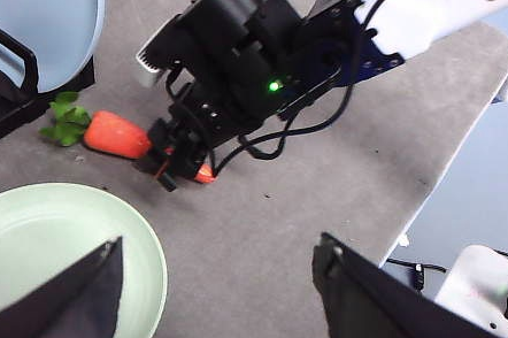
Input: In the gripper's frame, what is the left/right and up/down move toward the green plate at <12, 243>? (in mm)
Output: left 186 mm and down 171 mm
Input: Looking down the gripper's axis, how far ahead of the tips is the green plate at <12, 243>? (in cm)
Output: 29.1 cm
